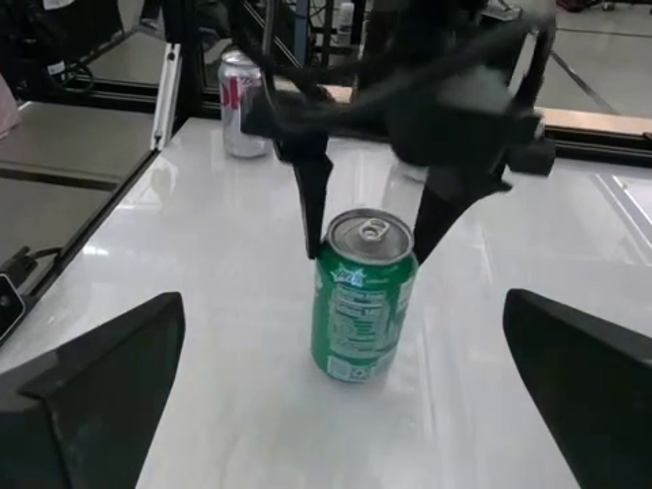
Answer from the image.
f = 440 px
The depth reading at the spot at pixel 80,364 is 6.9 cm.
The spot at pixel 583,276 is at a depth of 45.0 cm.
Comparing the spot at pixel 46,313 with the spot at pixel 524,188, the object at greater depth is the spot at pixel 524,188.
